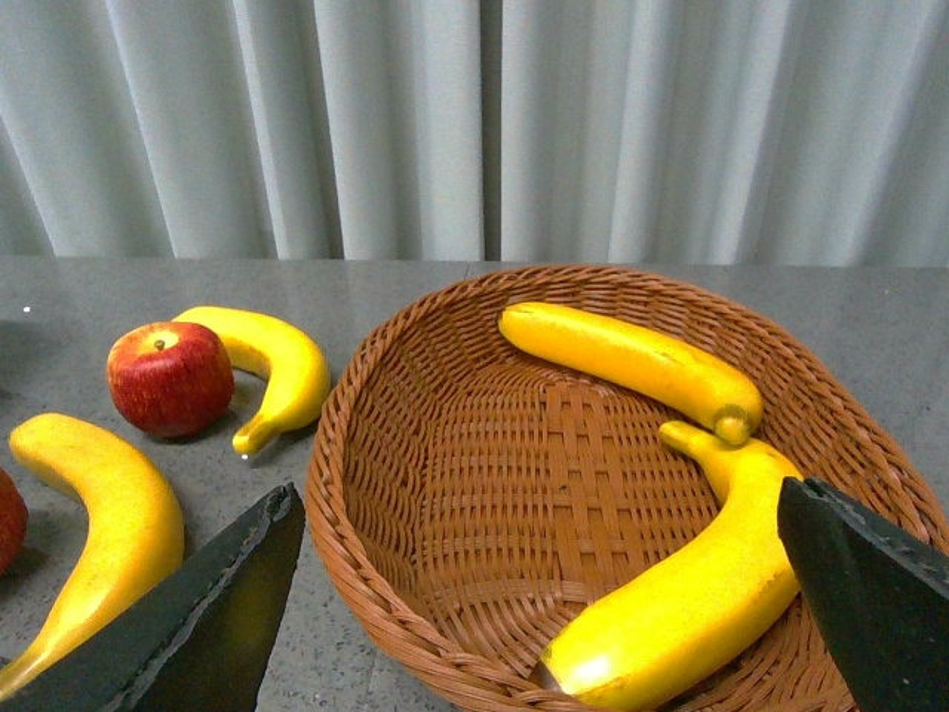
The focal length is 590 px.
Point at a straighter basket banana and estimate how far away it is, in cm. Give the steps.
Location: (630, 361)
Endpoints: (623, 385), (649, 329)
Size in pixels = sqrt((649 - 623)^2 + (385 - 329)^2) = 62 px
True size: about 3.9 cm
Depth = focal length * true size / size in pixels = 590 * 3.9 / 62 = 37.1 cm
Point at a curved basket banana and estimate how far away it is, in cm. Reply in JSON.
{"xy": [697, 595], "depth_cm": 20.9}
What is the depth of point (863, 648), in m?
0.082
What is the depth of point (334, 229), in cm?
66.1
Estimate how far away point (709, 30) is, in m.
0.527
